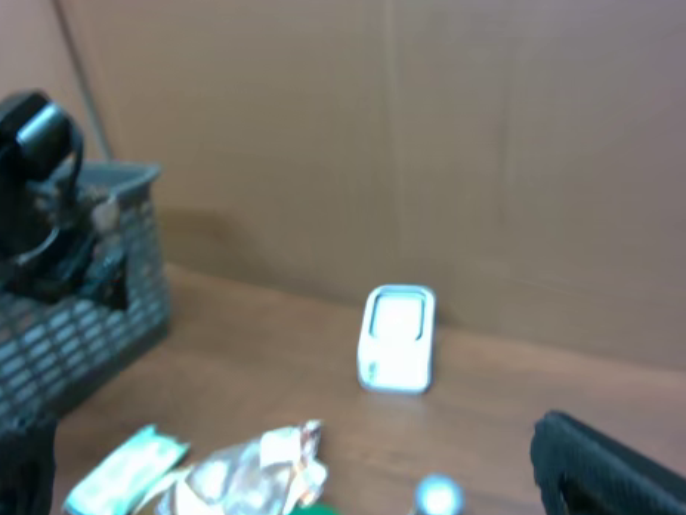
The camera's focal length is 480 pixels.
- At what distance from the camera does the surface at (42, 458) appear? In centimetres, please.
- Somewhere near 8.5 cm.
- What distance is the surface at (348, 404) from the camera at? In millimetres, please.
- The depth is 620 mm.
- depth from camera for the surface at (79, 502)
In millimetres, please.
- It's about 491 mm away.
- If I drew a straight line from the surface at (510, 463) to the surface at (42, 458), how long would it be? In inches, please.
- That's roughly 20.8 in.
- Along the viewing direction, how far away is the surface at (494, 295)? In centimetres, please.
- Maybe 69.4 cm.
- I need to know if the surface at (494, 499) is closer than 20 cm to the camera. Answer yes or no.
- No.
